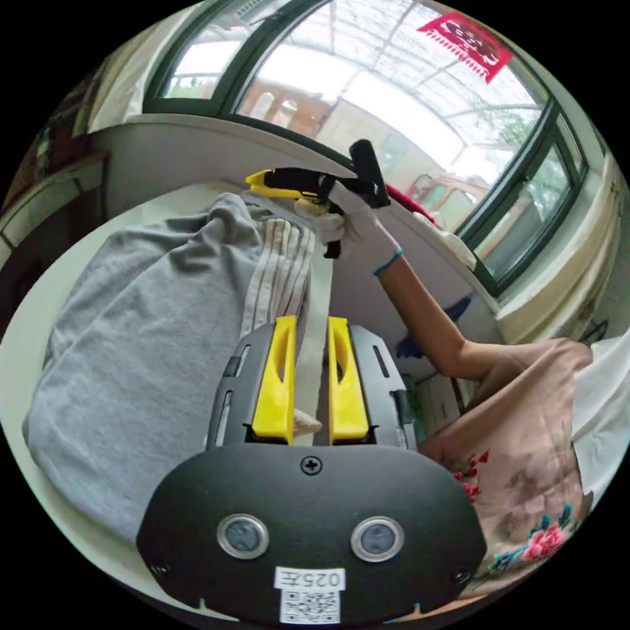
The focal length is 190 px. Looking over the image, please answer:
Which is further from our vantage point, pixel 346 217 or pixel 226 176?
pixel 226 176

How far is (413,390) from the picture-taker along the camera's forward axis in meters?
1.297

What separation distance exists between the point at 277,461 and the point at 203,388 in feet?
0.461

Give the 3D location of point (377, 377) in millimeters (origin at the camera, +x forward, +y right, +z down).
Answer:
(78, 28, 28)

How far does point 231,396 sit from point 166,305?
0.172 metres

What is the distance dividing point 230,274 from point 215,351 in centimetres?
11.6

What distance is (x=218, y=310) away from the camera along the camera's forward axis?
0.206 meters

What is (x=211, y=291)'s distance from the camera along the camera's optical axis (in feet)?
0.705

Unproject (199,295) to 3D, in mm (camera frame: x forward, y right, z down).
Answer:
(202, -140, -23)

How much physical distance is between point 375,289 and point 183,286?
71.2 cm

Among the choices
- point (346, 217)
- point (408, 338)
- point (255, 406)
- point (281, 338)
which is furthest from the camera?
point (408, 338)

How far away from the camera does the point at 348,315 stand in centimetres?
89.9

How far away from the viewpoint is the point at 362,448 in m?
0.048

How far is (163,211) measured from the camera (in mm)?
272

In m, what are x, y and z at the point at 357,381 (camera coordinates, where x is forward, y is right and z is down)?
(0.078, 0.019, 0.029)

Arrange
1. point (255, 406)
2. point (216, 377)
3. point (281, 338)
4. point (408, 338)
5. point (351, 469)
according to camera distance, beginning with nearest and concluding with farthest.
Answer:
point (351, 469)
point (255, 406)
point (281, 338)
point (216, 377)
point (408, 338)

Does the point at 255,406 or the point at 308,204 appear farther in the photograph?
the point at 308,204

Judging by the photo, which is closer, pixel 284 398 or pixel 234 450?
pixel 234 450

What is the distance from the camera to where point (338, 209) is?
0.706ft

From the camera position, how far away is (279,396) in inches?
2.81

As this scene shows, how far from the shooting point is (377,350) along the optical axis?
0.092m

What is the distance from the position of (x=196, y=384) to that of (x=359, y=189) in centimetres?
26.7

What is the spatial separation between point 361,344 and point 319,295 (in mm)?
242
